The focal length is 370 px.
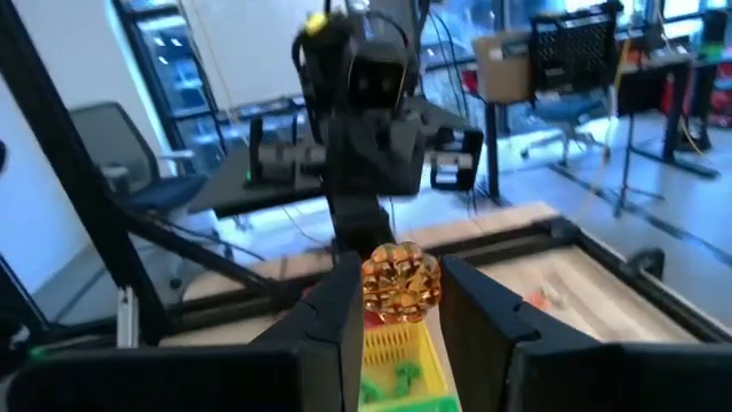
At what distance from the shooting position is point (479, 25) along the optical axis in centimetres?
334.3

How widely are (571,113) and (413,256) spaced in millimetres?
3341

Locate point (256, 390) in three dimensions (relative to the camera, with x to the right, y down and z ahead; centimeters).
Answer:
(-1.1, 1.8, 3.6)

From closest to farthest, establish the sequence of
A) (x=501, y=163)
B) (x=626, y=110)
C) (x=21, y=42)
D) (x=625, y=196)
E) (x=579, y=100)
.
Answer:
(x=21, y=42), (x=625, y=196), (x=626, y=110), (x=579, y=100), (x=501, y=163)

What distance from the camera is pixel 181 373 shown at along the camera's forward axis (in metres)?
0.04

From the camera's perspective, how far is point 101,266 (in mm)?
2758

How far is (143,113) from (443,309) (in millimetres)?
3656

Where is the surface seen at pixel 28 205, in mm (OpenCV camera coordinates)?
(-2358, 0, 2498)

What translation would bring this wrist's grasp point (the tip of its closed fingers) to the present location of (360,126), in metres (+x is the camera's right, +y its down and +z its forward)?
(-0.019, -0.076, 0.162)

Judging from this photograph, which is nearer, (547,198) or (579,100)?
(547,198)

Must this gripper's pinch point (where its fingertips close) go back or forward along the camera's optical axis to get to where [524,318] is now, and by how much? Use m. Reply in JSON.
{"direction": "back", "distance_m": 0.043}

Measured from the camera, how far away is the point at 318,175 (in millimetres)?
295

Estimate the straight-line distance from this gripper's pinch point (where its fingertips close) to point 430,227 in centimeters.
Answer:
69.2

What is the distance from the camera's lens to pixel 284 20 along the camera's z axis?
281.0 cm

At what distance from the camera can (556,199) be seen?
2.57 m

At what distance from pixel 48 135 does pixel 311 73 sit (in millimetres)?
378

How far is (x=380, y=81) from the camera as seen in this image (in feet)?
0.95

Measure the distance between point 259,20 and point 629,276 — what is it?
9.778 ft

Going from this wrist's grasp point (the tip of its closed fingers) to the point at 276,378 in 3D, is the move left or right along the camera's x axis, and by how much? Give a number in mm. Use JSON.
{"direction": "left", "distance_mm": 20}

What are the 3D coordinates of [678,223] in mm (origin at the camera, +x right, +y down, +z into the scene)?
(1767, 106, 2114)

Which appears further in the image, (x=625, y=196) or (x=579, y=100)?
(x=579, y=100)

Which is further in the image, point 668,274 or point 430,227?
point 668,274

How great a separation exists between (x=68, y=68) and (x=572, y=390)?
3731 mm

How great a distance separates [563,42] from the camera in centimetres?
198.8

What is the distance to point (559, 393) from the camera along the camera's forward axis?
47 mm

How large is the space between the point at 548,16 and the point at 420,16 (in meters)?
1.39

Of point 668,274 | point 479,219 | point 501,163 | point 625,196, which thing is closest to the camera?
point 479,219
